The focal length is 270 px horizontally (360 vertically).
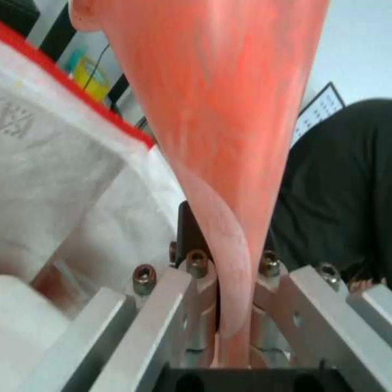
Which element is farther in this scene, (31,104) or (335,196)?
(335,196)

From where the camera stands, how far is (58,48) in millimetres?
790

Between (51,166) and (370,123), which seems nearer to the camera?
(51,166)

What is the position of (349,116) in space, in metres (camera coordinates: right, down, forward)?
(0.430, -0.167, 0.740)

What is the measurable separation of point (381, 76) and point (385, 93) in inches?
4.98

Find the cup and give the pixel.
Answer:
(219, 125)

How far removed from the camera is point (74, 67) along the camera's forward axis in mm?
903

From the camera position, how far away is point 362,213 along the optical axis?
0.681m

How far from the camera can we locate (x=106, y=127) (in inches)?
8.61

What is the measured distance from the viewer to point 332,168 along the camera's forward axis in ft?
2.350

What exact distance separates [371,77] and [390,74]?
0.434ft

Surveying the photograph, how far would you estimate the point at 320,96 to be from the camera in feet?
6.551

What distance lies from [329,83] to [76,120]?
2.215 metres

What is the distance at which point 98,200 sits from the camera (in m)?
0.263

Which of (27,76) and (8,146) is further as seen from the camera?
(8,146)

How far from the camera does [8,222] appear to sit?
255mm

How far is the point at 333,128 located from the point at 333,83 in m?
1.610

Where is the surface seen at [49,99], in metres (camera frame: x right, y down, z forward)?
(-0.107, -0.053, 0.190)
